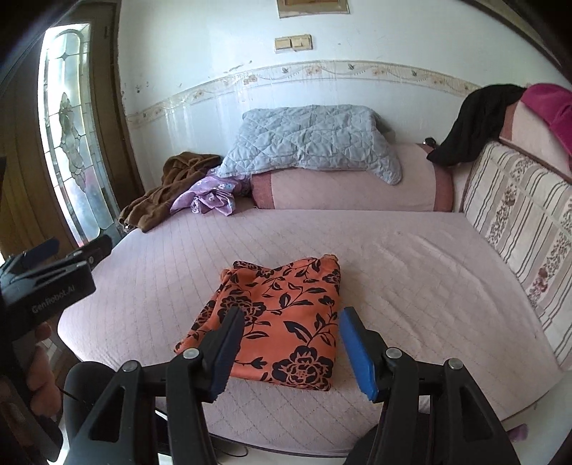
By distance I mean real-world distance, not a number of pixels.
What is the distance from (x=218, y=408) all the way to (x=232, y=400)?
0.023m

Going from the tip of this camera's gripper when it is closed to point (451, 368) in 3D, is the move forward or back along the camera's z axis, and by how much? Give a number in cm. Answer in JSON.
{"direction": "back", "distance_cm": 7.2}

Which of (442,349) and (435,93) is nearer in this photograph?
(442,349)

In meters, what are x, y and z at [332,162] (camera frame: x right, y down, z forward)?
(0.119, -0.242, 0.570)

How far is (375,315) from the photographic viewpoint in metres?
0.333

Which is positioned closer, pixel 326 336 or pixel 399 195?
pixel 326 336

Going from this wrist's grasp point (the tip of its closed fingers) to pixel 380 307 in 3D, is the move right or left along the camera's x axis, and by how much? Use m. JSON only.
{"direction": "right", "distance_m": 0.154}

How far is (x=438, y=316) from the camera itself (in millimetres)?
318

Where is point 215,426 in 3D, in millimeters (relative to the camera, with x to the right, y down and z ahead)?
(-91, 218, 193)

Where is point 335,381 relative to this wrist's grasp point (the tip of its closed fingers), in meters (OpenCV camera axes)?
(0.059, 0.139, 0.122)

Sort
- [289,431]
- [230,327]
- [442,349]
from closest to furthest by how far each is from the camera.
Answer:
[230,327] → [289,431] → [442,349]

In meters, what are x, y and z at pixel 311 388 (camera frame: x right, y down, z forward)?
(0.026, 0.168, 0.228)

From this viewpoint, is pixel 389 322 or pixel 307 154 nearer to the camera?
pixel 389 322

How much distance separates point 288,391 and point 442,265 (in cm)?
42.6

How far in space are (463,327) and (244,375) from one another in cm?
38.3

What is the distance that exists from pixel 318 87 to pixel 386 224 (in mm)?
549

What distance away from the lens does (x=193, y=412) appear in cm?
4.6

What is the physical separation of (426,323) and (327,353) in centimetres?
19.5

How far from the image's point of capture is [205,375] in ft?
0.215

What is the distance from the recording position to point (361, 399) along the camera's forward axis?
227mm

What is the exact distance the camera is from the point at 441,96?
1.744 ft

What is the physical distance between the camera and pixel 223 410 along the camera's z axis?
0.213 m

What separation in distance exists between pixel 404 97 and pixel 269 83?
1.668 ft

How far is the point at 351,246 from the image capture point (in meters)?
0.472

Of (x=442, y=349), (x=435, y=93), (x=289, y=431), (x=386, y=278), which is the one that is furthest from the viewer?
(x=435, y=93)

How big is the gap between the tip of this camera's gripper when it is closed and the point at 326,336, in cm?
17.7

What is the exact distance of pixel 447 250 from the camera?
1.517 feet
